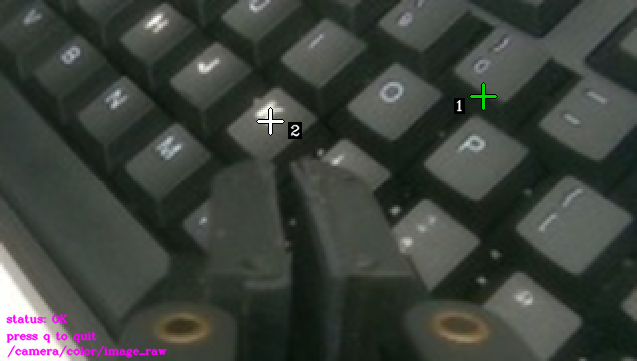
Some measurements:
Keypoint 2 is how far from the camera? About 13.5 centimeters
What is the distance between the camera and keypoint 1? About 13.2 centimeters
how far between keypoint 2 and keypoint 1 About 4.0 centimeters
